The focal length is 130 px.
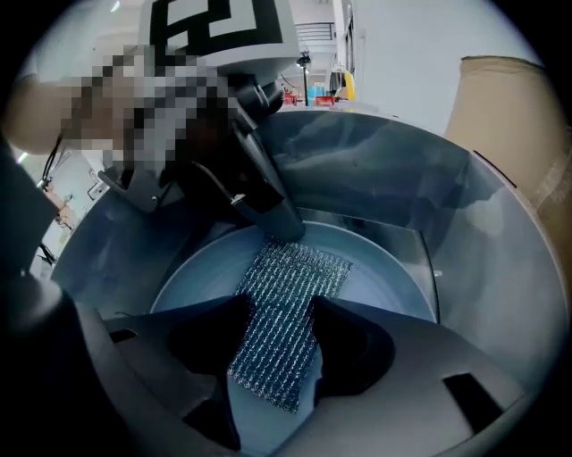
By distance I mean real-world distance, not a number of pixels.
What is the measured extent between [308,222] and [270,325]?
0.319ft

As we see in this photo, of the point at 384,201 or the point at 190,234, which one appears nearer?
the point at 384,201

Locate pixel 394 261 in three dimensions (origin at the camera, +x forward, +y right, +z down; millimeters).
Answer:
(103, 102, 30)

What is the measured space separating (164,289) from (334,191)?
218 millimetres

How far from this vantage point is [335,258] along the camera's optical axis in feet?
0.444

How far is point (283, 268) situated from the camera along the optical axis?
0.111m

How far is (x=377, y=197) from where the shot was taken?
144 millimetres

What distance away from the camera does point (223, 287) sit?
0.422 feet

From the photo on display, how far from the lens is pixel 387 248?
148 millimetres

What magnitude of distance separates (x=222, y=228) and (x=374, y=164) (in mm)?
202

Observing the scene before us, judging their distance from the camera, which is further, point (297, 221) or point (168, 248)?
point (168, 248)

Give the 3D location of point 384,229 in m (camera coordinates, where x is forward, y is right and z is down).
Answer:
(0.165, 0.141, 0.002)

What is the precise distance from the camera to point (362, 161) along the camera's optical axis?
118 millimetres

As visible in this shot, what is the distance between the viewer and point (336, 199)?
16.6cm

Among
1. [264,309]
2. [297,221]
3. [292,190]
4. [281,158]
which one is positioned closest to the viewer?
[264,309]

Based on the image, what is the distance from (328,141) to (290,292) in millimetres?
141

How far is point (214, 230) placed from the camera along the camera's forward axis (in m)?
0.182
